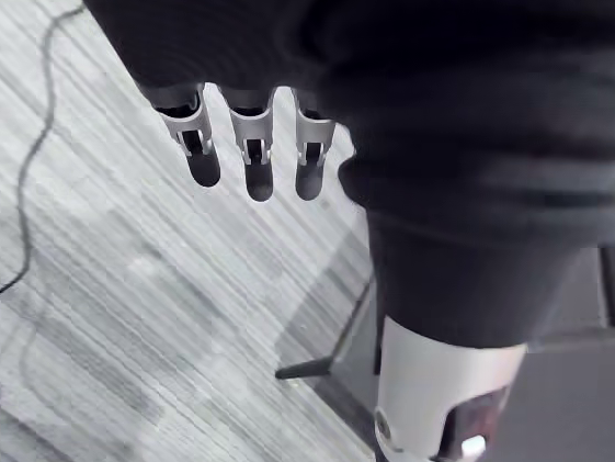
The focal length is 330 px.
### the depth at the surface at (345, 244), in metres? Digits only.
0.970

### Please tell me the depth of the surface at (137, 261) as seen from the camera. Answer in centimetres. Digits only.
62.6

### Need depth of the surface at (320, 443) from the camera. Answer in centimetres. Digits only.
70.9

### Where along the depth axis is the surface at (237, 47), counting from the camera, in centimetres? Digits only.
6.5

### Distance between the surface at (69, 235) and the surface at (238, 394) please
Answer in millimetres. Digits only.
411

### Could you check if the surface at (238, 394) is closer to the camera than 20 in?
No.

